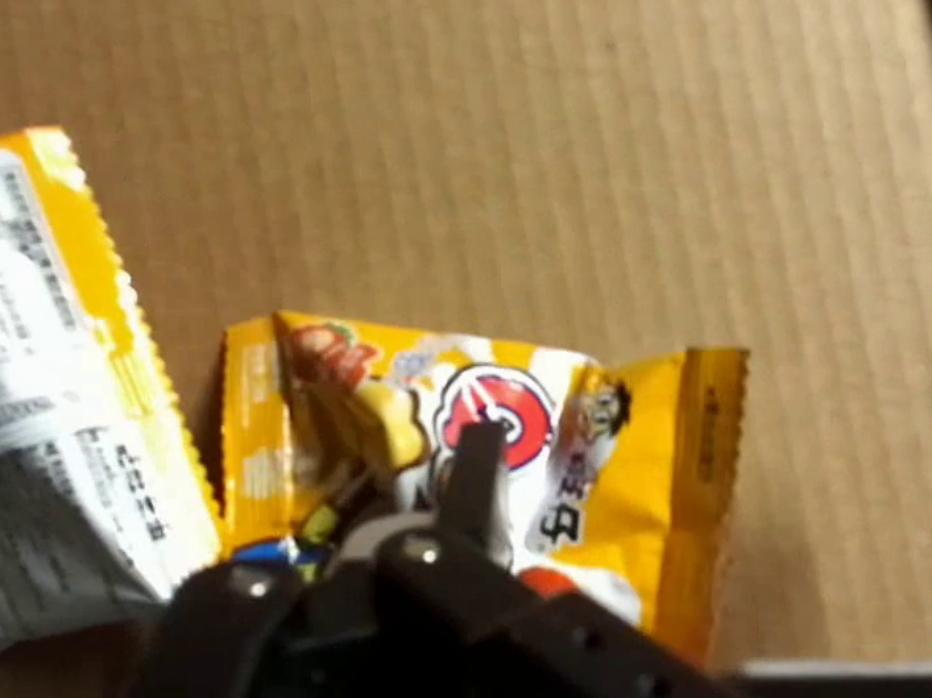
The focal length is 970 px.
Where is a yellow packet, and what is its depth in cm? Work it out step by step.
Position in the image: (356, 397)
Edges: (224, 464), (726, 505)
Span in pixels = sqrt((726 - 224)^2 + (505 - 464)^2) = 504 px
True span ≈ 9.8 cm
Depth = focal length * true span / span in pixels = 970 * 9.8 / 504 = 18.9 cm
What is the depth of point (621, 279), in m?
0.202
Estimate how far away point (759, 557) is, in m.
0.198
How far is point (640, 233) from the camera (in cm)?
20.2
